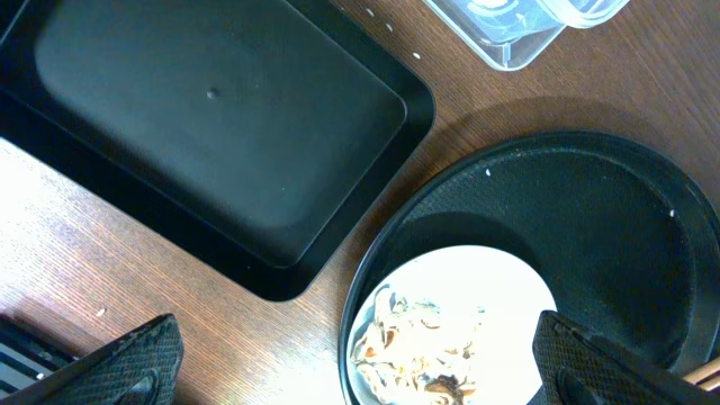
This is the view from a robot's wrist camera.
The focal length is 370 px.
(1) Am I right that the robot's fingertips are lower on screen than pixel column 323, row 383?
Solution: No.
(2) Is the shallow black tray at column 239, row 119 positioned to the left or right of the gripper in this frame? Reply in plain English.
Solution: Looks like left.
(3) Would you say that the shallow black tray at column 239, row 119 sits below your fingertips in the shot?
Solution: No.
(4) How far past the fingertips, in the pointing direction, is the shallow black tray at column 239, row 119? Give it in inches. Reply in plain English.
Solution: 8 inches forward.
